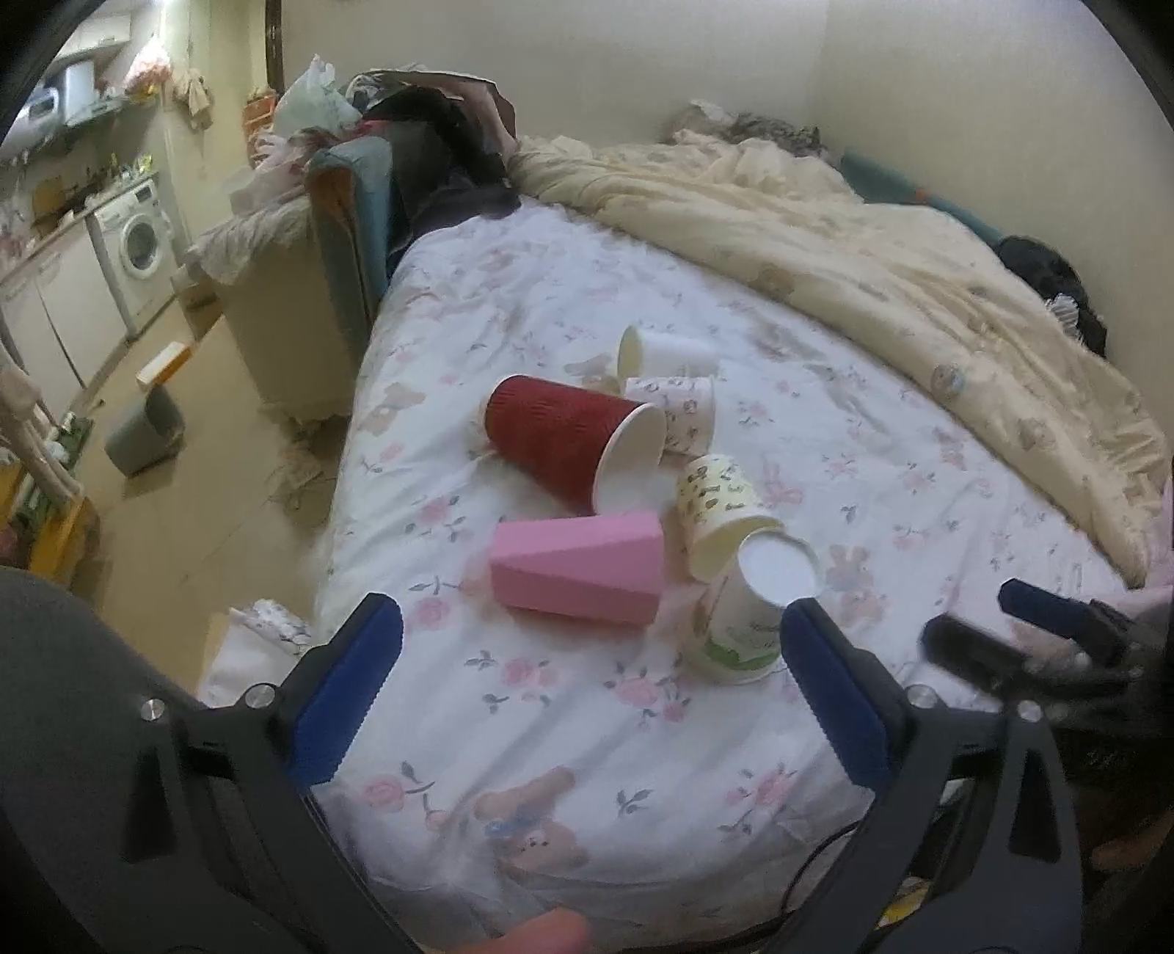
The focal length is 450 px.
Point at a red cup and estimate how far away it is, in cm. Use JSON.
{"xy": [593, 448], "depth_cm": 27.9}
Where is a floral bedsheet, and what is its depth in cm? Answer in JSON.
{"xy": [532, 763], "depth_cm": 19.7}
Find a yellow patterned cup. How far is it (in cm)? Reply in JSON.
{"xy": [719, 505], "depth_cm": 27.5}
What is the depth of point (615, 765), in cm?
20.2
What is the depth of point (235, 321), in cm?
66.9
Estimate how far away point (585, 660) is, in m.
0.249
